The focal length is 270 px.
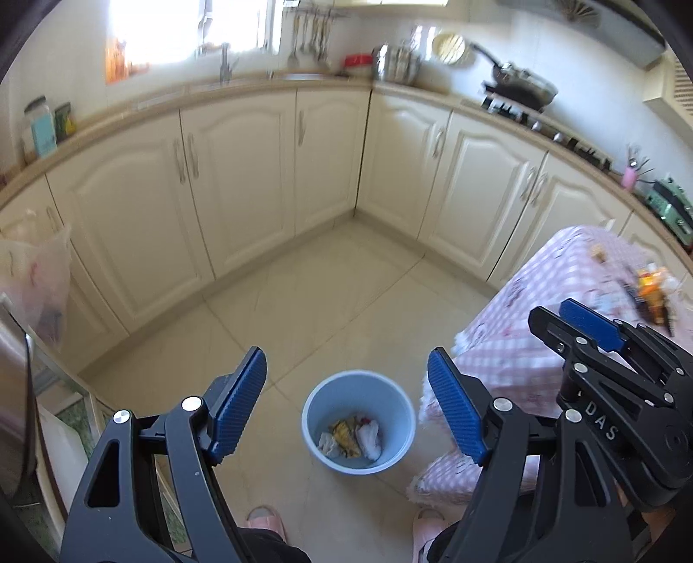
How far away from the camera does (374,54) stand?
108.6cm

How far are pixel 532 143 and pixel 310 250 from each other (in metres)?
1.07

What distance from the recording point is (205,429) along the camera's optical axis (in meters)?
0.07

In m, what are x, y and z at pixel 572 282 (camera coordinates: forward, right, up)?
(0.225, 0.257, 0.000)

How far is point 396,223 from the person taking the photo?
1.32 m

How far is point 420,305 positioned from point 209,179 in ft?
3.05

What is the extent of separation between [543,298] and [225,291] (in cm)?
107.0

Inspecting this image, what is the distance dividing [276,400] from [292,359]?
0.16m

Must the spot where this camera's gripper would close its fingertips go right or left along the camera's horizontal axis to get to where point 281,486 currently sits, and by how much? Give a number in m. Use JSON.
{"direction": "left", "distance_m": 0.178}

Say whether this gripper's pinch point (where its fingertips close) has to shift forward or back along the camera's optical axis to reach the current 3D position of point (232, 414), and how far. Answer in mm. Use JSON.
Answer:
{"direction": "back", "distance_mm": 53}

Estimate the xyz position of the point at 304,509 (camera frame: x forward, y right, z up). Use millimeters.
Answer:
(518, -112, -611)

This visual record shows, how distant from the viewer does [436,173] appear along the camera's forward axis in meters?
1.03

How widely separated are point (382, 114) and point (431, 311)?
901 millimetres

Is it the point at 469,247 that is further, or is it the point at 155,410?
the point at 469,247

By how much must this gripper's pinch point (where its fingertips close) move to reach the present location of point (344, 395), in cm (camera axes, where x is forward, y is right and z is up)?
(50.9, -0.6, -25.4)

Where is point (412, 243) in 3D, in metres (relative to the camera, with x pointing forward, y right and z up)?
(1.329, 0.339, 0.196)

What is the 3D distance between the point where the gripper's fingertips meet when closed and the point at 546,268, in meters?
0.37

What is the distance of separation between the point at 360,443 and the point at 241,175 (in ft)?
2.96

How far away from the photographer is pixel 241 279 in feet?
3.59

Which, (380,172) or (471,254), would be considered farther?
(380,172)

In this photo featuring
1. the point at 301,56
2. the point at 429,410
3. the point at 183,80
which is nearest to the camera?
the point at 429,410

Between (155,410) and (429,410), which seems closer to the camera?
(429,410)

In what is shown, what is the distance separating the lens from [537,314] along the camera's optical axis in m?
0.13

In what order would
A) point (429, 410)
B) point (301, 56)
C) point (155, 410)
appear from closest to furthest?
point (429, 410), point (155, 410), point (301, 56)

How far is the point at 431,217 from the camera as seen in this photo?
1166 millimetres

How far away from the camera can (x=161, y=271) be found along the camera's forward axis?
2.437 feet

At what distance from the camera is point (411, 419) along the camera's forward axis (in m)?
0.51
